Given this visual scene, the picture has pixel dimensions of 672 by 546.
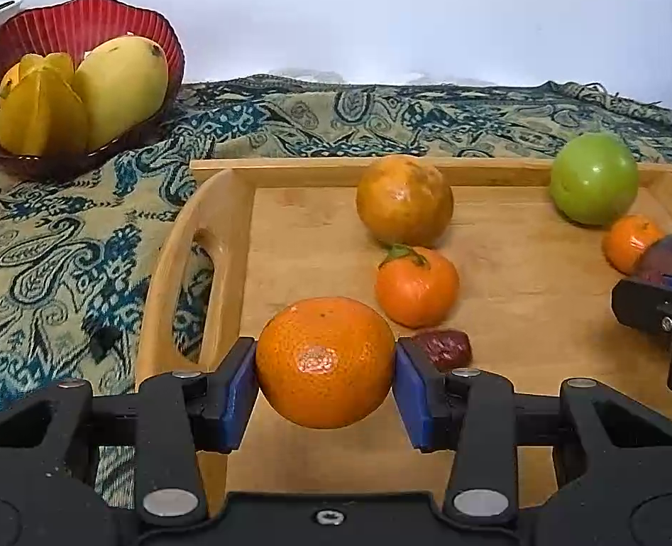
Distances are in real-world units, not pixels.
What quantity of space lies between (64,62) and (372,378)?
13.38 inches

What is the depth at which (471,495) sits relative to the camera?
2.59 inches

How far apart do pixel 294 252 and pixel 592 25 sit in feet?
1.876

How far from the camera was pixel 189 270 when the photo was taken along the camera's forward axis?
28.9 cm

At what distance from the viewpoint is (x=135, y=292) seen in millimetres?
268

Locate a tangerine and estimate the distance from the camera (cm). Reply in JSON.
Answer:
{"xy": [417, 287], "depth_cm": 23.9}

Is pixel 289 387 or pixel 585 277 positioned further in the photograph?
pixel 585 277

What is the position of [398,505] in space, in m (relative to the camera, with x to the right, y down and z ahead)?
(0.008, 0.031, 0.065)

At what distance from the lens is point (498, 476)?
70mm

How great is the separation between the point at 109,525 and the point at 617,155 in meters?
0.324

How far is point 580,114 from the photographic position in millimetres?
513

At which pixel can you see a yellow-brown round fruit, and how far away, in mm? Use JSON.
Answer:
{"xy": [404, 200], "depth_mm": 268}

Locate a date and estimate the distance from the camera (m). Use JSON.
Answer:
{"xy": [443, 347], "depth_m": 0.223}

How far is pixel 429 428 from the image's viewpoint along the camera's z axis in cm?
10.2

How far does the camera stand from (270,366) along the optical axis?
138mm

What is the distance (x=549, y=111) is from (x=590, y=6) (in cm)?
22.1

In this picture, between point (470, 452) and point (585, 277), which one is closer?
point (470, 452)

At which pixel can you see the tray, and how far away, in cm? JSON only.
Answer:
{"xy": [531, 342], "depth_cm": 24.7}

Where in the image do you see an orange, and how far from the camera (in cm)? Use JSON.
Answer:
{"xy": [325, 361], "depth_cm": 13.4}

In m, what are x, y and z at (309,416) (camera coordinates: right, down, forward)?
(-0.007, 0.037, 0.134)

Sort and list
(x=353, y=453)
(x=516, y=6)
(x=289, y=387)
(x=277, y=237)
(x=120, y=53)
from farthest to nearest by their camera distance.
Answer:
(x=516, y=6) > (x=120, y=53) > (x=277, y=237) > (x=353, y=453) > (x=289, y=387)

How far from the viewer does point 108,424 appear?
9.6 cm
